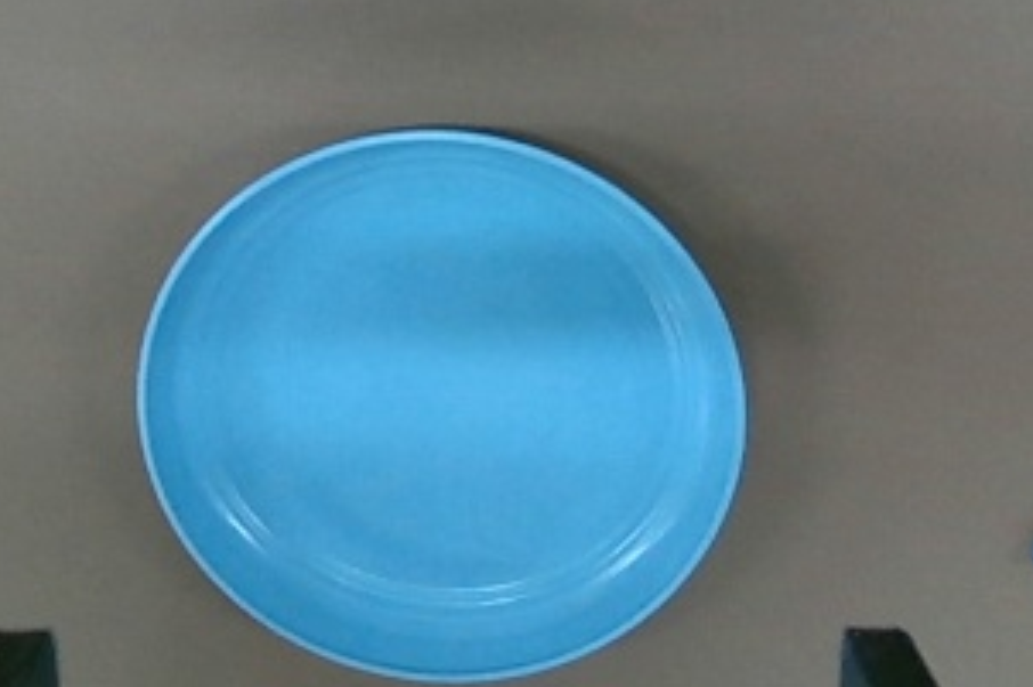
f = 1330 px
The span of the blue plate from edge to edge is 8 in.
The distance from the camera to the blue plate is 18 in.
